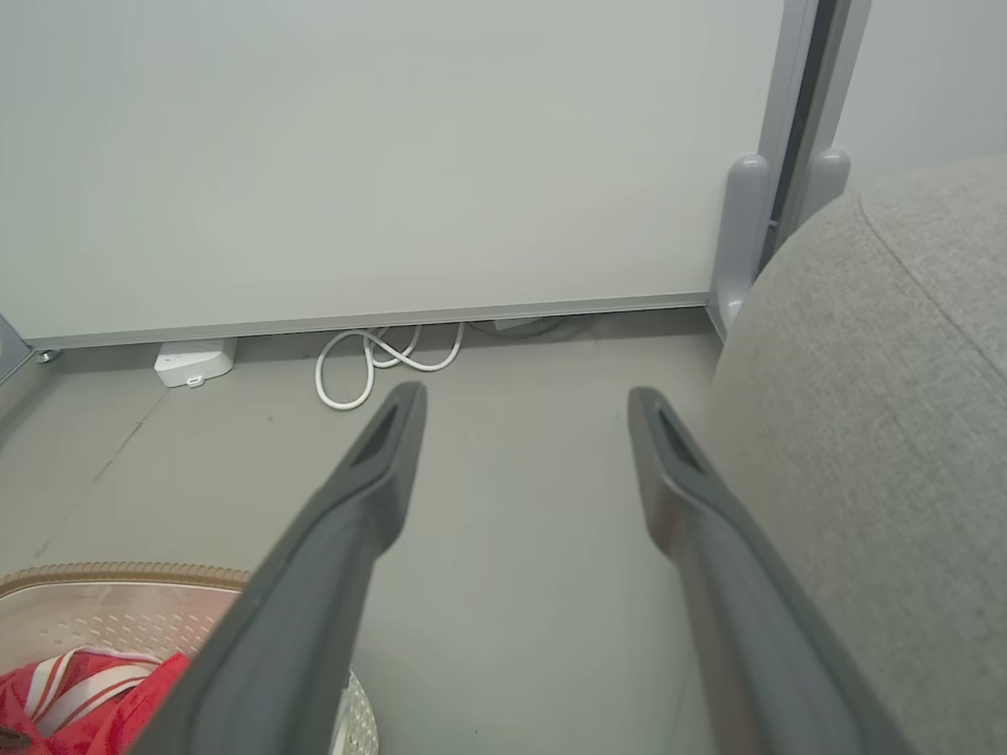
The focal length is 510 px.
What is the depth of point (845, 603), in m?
0.172
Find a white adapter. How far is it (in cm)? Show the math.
Pixel: (194, 364)
Edges: (154, 366), (232, 361)
Apparent size = √((232 - 154)² + (366 - 361)²) = 78 px
Real size ≈ 10.0 cm
Depth = focal length × real size / apparent size = 510 × 10.0 / 78 = 65.4 cm
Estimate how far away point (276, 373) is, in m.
0.696
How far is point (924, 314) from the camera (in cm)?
17.6
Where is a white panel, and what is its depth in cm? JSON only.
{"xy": [336, 157], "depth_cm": 50.9}
